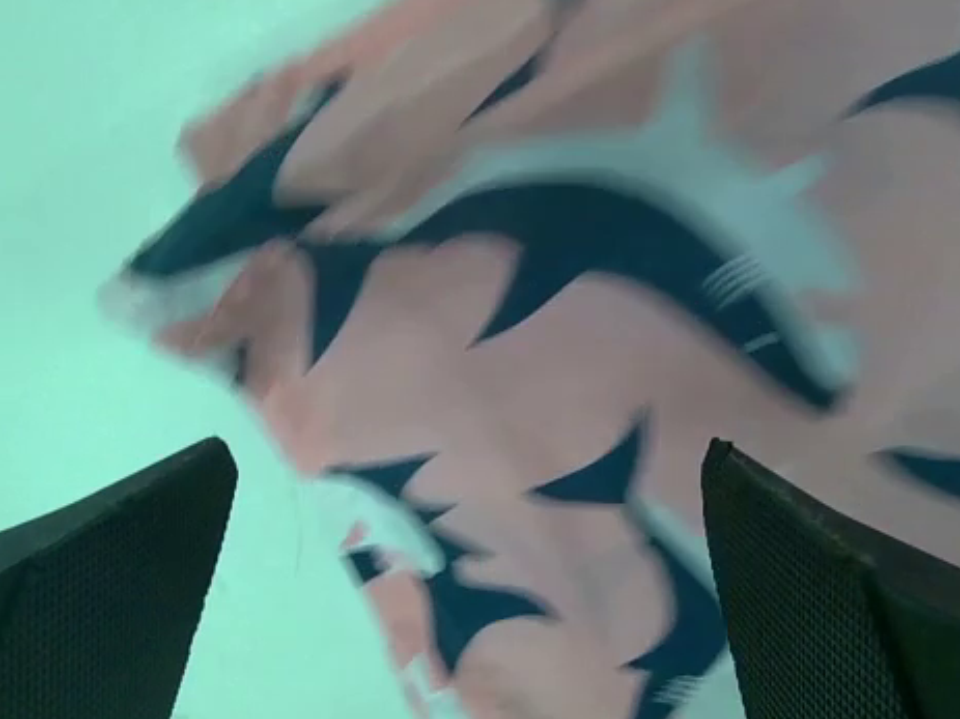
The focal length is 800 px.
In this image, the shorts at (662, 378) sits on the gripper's right.
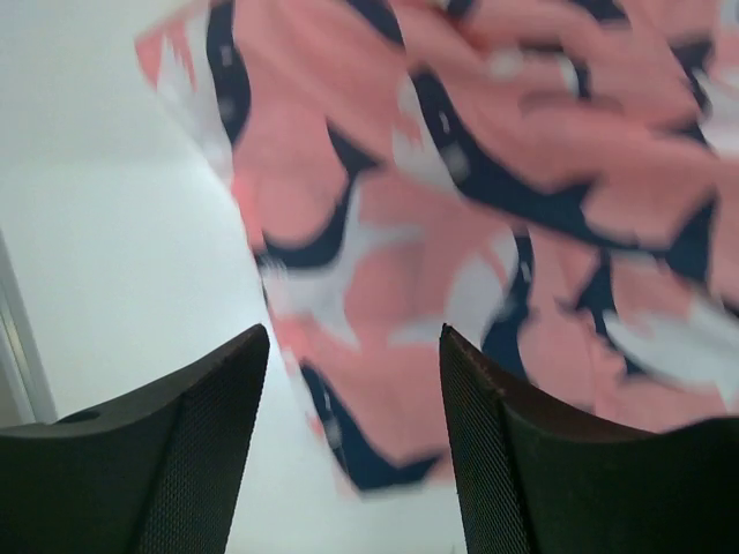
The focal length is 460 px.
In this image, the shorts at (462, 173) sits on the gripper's right.
